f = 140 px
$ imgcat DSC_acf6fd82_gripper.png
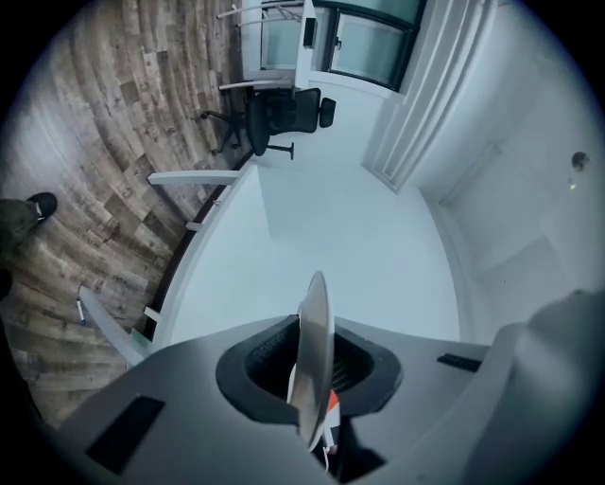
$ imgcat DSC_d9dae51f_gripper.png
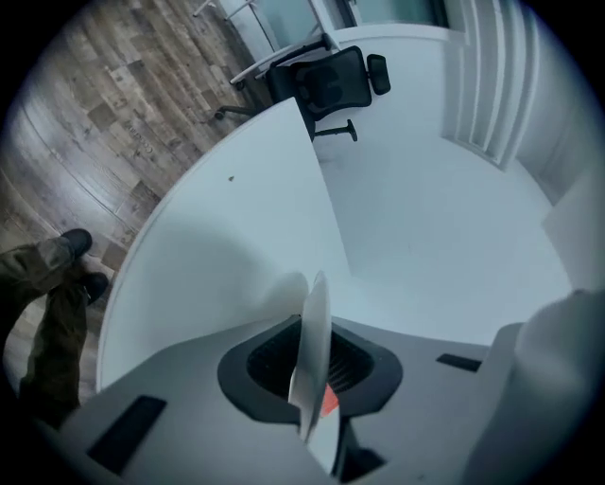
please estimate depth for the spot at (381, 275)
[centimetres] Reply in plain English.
Approximately 54.6 centimeters.
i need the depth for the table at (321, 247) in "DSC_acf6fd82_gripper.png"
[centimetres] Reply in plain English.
Around 105.1 centimeters.
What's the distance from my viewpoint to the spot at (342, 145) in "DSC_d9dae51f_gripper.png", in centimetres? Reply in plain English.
The depth is 122.0 centimeters.
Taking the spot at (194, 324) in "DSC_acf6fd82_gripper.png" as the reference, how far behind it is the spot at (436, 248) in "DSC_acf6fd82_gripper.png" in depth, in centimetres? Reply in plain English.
About 85.9 centimeters further away.
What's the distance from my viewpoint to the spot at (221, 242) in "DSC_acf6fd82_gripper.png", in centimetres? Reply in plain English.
Around 39.6 centimeters.
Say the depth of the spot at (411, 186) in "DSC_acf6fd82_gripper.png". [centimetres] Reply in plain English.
164.4 centimeters or so.
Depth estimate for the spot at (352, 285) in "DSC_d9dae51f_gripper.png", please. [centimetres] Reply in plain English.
That's 57.0 centimeters.
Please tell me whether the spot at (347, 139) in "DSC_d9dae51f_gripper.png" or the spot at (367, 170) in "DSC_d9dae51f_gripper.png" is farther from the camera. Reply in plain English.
I'd go with the spot at (347, 139) in "DSC_d9dae51f_gripper.png".
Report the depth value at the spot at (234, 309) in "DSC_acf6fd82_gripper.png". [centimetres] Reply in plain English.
Estimated at 53.3 centimeters.
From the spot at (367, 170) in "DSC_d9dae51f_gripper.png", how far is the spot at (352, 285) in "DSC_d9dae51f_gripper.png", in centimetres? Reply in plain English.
approx 81.4 centimeters
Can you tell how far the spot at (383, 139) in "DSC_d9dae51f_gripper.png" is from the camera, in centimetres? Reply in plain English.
Roughly 107.9 centimeters from the viewpoint.
